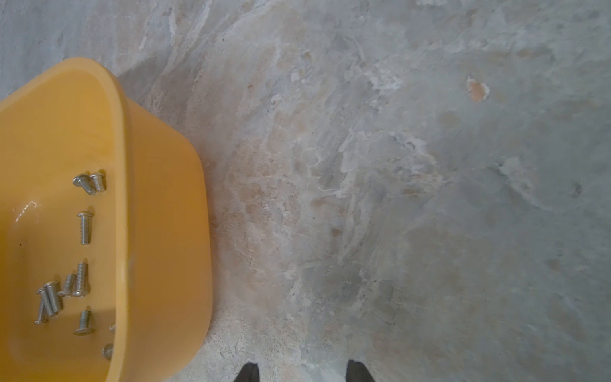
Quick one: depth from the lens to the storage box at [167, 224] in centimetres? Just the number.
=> 12.3
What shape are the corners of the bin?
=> Rounded
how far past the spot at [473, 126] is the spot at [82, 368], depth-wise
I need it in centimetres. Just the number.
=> 6.0
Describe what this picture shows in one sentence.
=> A yellow plastic bin holding some loose metal screws sits on a mottled grey surface, with two dark gripper tips showing at the bottom edge.
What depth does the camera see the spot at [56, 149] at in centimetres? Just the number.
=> 19.0
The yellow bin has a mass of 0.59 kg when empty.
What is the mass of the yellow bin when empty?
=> The empty yellow bin has a mass of 0.59 kg.
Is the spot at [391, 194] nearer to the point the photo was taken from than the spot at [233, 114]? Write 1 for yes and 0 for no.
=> 1
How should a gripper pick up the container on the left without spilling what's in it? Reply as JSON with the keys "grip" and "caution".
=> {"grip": "hold the rim or side wall firmly", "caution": "keep it level and move slowly so the loose contents stay inside"}
